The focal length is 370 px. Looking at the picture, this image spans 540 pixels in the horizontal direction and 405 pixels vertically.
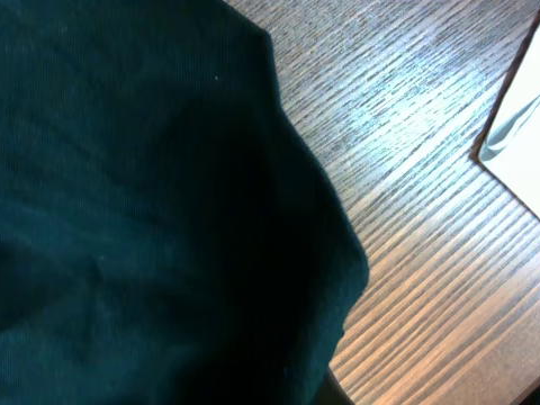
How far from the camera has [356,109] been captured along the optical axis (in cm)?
12.5

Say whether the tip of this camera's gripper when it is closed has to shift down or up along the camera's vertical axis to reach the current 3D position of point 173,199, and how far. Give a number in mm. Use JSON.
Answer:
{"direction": "up", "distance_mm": 36}

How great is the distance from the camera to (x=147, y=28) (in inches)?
3.87

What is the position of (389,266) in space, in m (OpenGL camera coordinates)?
(0.052, -0.028, -0.157)

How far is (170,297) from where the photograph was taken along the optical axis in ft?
0.425

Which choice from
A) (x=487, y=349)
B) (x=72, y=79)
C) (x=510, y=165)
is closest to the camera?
(x=72, y=79)

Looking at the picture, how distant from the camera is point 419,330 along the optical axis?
18.1 cm

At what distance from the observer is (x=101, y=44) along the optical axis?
0.096m

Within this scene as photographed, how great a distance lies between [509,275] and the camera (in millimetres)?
189

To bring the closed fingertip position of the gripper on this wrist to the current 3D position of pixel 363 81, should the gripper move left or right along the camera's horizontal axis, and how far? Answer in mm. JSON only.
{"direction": "right", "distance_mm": 29}

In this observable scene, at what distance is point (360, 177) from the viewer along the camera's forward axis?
0.135 meters

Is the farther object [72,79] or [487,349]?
[487,349]

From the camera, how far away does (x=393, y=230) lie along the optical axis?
0.150 meters

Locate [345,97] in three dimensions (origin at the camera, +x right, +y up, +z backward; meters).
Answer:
(0.026, 0.035, -0.122)

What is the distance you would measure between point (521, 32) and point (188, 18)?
12.5cm

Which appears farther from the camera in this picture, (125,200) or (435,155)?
(435,155)

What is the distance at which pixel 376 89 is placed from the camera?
12.4cm

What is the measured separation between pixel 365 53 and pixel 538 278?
172 mm

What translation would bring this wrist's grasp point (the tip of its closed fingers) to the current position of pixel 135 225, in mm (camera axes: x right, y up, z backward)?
(-46, 27, -24)

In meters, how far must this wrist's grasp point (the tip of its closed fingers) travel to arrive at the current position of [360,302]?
0.075

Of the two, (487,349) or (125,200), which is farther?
(487,349)

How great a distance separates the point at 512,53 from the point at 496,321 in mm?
145

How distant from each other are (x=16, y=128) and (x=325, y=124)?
3.55 inches

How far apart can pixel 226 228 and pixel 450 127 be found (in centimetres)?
9.5

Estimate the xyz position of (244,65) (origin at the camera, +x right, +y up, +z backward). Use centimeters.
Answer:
(-0.7, 4.1, -10.9)

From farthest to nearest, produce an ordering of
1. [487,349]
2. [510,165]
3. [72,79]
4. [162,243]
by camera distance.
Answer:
[487,349], [510,165], [162,243], [72,79]

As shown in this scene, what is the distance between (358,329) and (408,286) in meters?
0.031
